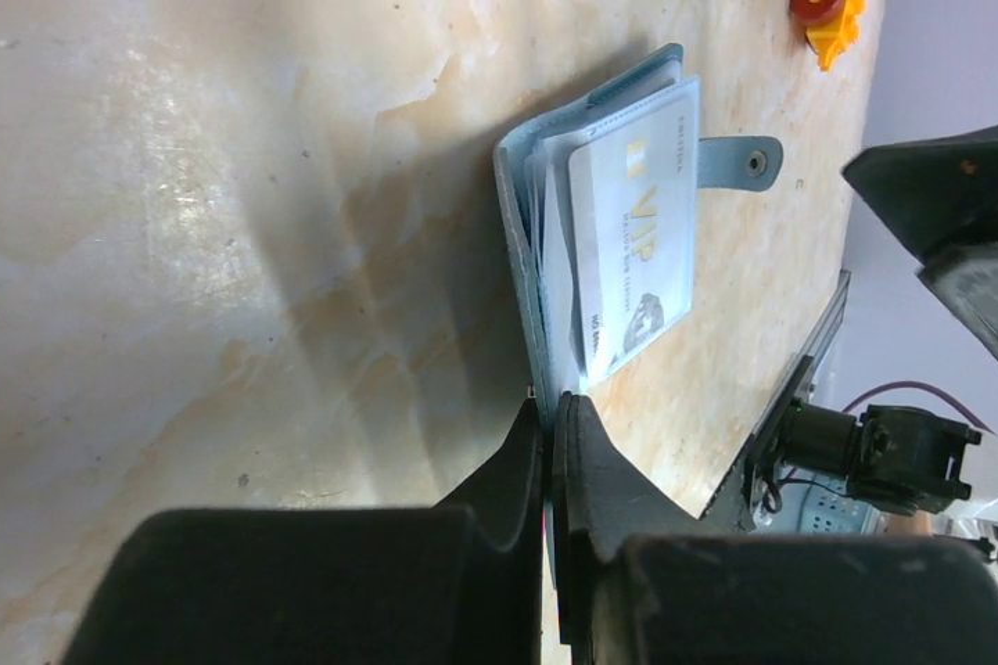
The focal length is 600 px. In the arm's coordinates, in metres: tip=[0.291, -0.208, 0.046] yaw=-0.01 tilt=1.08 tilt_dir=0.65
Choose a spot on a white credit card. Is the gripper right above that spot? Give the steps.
White credit card: at (634, 169)
Spot straight below the gripper: (458, 381)
Error right in the picture ≈ 0.051 m
Error up in the picture ≈ 0.057 m
Picture right, in the arm's axes = (cos(yaw), sin(yaw)) = (cos(-0.01), sin(-0.01)) = (1.000, -0.010)
Picture up, in the arm's axes = (-sin(yaw), cos(yaw)) = (0.010, 1.000)
Move = error right × picture right + error up × picture up = 0.051 × (1.000, -0.010) + 0.057 × (0.010, 1.000) = (0.052, 0.056) m
Goal = tip + move = (0.291, -0.208) + (0.052, 0.056) = (0.343, -0.152) m
Distance to move = √(0.052² + 0.056²) = 0.076 m
Lined up (within 0.02 m)? 0.076 ≥ 0.02, so no
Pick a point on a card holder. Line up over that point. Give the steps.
Card holder: at (739, 160)
Spot straight below the gripper: (458, 381)
Error right in the picture ≈ 0.112 m
Error up in the picture ≈ 0.059 m
Picture right, in the arm's axes = (cos(yaw), sin(yaw)) = (cos(-0.01), sin(-0.01)) = (1.000, -0.010)
Picture up, in the arm's axes = (-sin(yaw), cos(yaw)) = (0.010, 1.000)
Move = error right × picture right + error up × picture up = 0.112 × (1.000, -0.010) + 0.059 × (0.010, 1.000) = (0.113, 0.058) m
Goal = tip + move = (0.291, -0.208) + (0.113, 0.058) = (0.404, -0.150) m
Distance to move = √(0.113² + 0.058²) = 0.127 m
Lined up before moving (within 0.02 m)? 0.127 ≥ 0.02, so no
